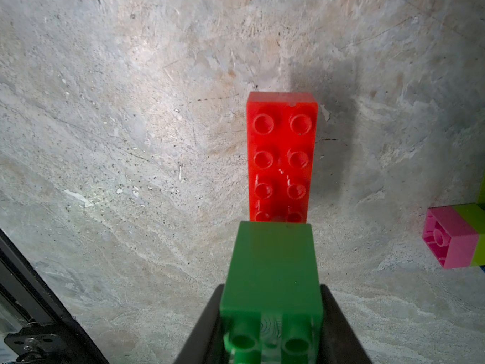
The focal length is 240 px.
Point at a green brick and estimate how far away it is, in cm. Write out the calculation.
Location: (270, 305)
Opposite edges: (221, 299), (321, 299)
Size in pixels = 321 - 221 = 100 px
Physical size ~ 3.3 cm
Depth = focal length * physical size / size in pixels = 240 * 3.3 / 100 = 7.9 cm
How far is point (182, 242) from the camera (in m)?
0.22
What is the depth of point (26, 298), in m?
0.26
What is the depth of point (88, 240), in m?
0.22
